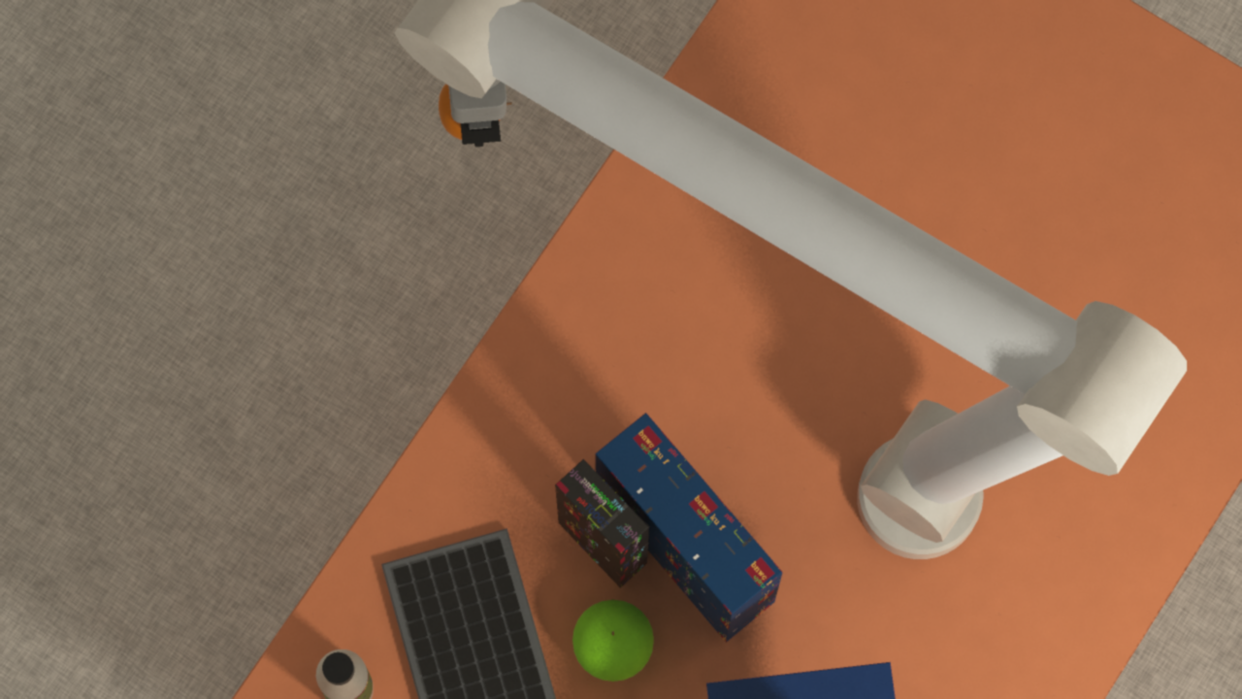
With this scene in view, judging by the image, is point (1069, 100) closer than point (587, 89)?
No

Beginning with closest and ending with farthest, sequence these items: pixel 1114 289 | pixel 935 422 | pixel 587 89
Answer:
pixel 587 89 < pixel 935 422 < pixel 1114 289

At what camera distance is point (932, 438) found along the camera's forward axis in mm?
2998

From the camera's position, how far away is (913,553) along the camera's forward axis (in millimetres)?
3230

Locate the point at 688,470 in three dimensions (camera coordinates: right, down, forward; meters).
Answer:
(0.064, 0.115, 3.112)

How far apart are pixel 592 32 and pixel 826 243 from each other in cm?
146.8

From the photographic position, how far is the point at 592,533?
3126 millimetres

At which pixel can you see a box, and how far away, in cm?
(602,523), 307.8 cm

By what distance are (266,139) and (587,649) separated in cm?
108.4

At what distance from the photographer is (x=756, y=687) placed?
3024 millimetres

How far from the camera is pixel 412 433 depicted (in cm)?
392.2

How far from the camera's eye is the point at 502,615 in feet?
10.594

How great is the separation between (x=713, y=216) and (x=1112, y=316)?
0.850m

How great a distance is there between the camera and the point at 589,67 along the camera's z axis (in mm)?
2705

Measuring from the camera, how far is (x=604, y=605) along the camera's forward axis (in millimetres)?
3185

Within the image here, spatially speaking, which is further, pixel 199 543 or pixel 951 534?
pixel 199 543

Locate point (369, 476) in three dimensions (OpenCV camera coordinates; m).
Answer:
(-0.302, 0.152, 3.909)

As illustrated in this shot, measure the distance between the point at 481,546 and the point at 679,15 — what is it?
1.038m
